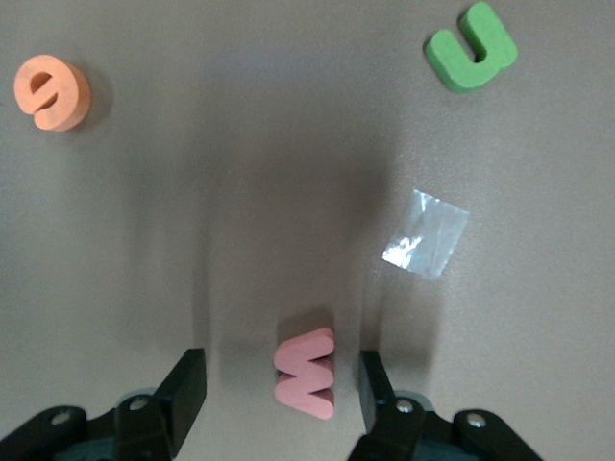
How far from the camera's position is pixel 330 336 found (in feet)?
0.49

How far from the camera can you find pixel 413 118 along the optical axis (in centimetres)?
13.8

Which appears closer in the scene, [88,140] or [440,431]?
[440,431]

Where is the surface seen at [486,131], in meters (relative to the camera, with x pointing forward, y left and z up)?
(0.137, -0.066, 0.037)

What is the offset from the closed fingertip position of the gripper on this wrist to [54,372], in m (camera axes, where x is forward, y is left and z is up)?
(0.001, 0.104, -0.003)

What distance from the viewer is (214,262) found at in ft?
0.50

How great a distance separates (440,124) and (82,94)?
0.14 meters

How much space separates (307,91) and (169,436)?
5.02 inches

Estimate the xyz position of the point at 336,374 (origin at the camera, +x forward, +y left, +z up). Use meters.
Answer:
(0.155, -0.011, -0.059)

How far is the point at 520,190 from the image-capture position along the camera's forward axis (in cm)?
13.9

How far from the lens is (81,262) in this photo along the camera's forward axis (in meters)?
0.16

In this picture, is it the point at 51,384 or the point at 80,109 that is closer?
the point at 80,109

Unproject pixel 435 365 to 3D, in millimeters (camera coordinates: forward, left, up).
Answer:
(151, -51, -54)

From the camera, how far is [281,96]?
14.1 centimetres

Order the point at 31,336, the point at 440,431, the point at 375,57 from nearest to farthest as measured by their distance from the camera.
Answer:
the point at 440,431 < the point at 375,57 < the point at 31,336

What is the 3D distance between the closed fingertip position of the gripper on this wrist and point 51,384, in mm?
106

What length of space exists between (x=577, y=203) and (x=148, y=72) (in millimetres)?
171

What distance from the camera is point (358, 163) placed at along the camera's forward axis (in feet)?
0.47

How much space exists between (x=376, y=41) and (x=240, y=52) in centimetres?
5.1

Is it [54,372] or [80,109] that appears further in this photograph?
[54,372]

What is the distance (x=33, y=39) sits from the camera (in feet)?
0.48

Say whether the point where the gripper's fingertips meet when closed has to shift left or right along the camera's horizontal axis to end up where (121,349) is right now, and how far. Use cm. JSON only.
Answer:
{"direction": "left", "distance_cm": 7.1}

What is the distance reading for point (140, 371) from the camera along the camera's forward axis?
0.16 metres

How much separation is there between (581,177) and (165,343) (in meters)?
0.18

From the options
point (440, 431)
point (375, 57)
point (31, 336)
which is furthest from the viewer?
point (31, 336)

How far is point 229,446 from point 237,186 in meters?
0.11

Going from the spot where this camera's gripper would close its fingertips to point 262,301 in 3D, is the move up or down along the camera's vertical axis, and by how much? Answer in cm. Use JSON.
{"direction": "up", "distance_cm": 3.1}
